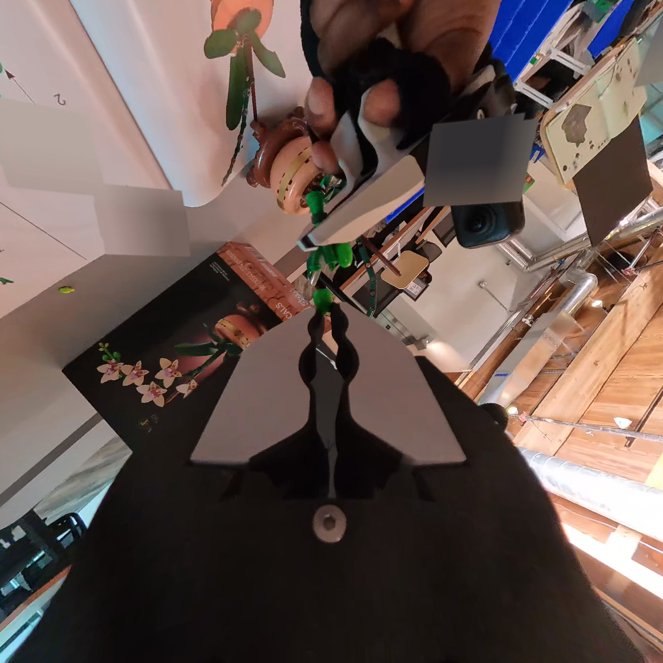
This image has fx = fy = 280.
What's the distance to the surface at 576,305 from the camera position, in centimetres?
~370.2 centimetres

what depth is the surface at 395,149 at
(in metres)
~0.130 metres

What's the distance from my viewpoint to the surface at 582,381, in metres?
~3.218 metres

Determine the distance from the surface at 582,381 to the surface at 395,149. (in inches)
~168.2 inches

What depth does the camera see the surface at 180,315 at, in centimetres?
~36.5 centimetres

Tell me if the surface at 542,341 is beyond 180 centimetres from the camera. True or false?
True

